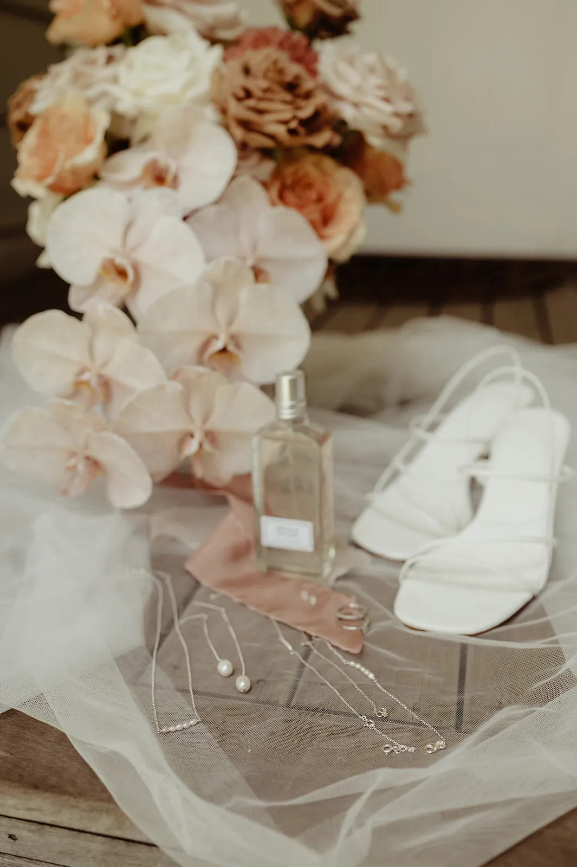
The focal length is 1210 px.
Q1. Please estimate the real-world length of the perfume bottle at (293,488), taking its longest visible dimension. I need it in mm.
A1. 136 mm

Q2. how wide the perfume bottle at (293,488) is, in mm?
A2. 53 mm

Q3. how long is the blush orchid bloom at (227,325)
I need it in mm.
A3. 117 mm

